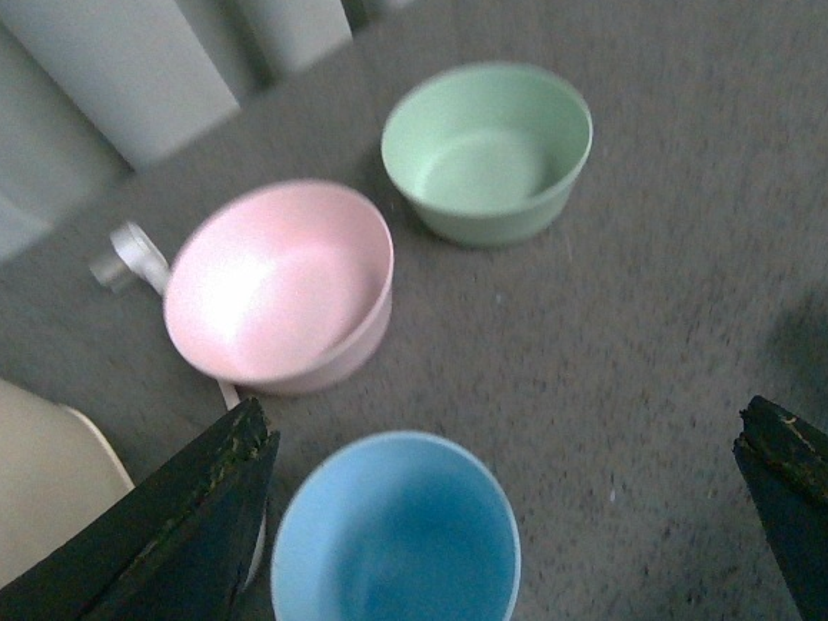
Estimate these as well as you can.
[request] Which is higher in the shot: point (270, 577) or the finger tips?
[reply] The finger tips are higher in the shot.
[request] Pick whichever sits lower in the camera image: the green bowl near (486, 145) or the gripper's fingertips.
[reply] In the camera image, the gripper's fingertips appear lower than the green bowl near (486, 145).
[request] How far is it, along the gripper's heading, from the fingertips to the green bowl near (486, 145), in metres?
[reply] 0.296 m or so.
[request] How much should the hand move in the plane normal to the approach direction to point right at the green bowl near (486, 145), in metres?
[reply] It's 0.021 m to the right and 0.039 m down in the gripper's frame.
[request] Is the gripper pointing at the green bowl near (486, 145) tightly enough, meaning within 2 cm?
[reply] no
